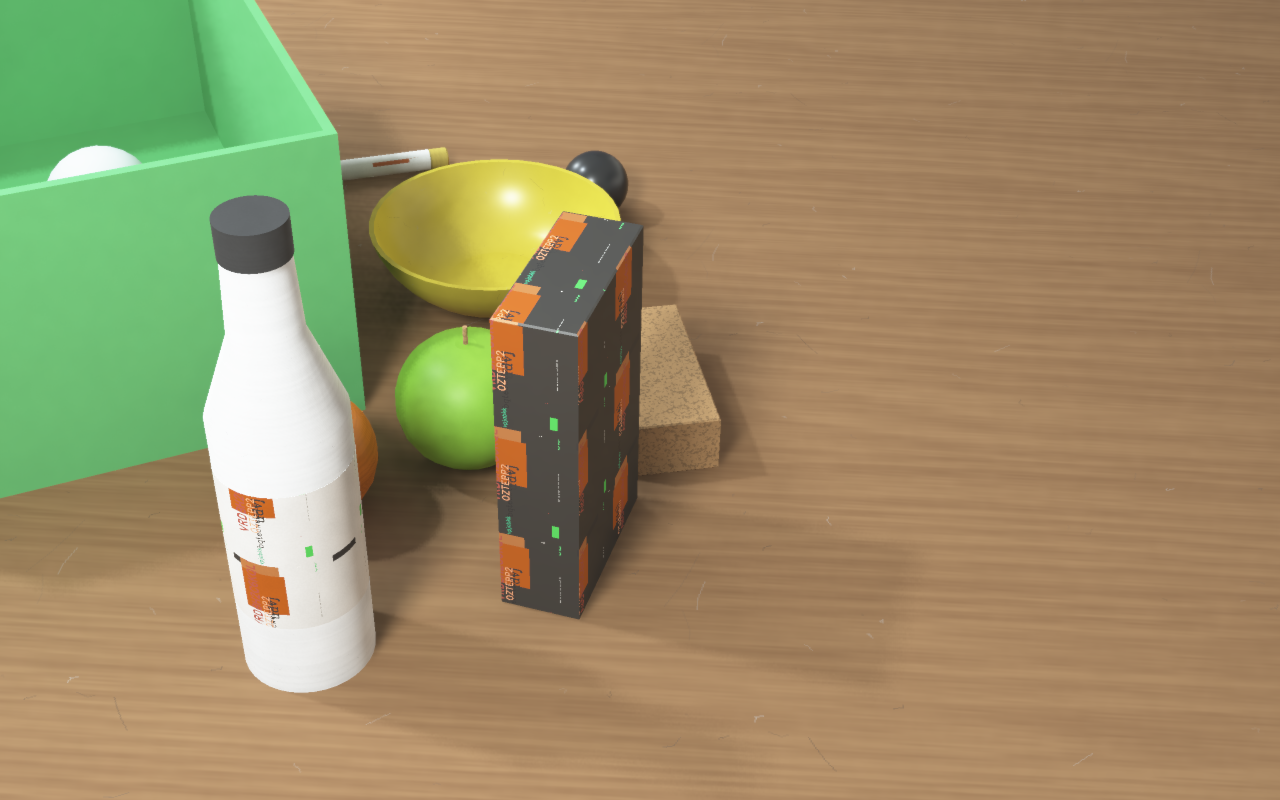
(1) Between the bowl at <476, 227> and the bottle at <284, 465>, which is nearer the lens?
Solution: the bottle
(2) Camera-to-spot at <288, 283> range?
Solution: 25.5 inches
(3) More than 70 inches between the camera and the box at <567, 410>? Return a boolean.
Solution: false
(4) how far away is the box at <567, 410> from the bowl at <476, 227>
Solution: 14.1 inches
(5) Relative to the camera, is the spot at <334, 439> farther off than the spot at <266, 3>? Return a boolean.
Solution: false
